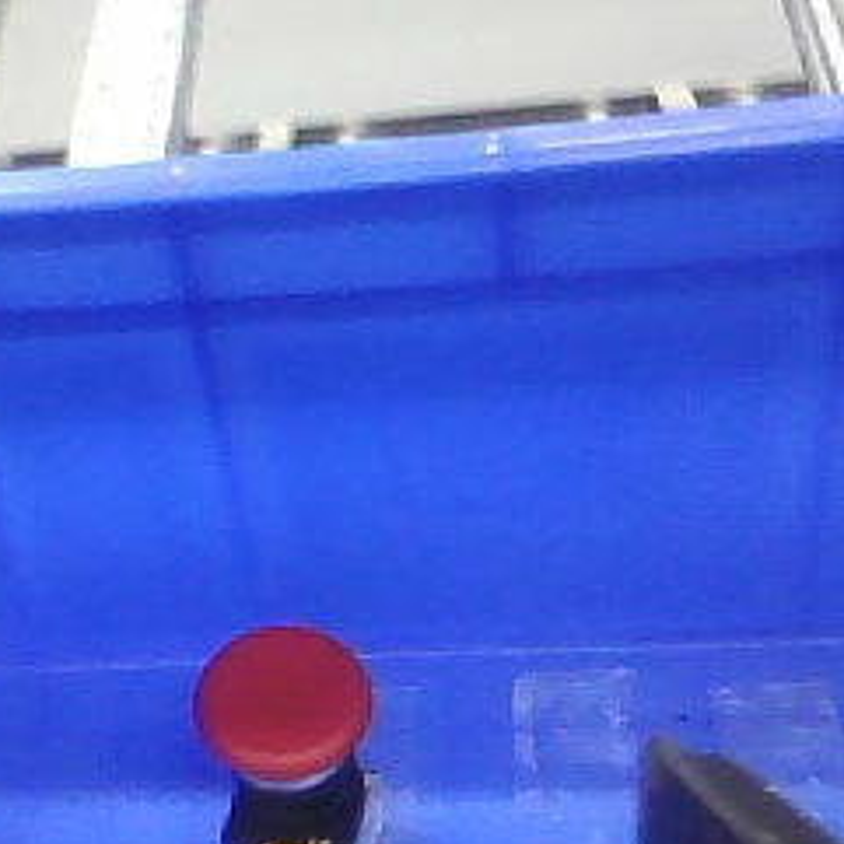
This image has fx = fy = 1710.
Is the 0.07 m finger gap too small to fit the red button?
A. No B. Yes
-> A.
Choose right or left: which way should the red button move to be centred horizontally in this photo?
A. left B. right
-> B.
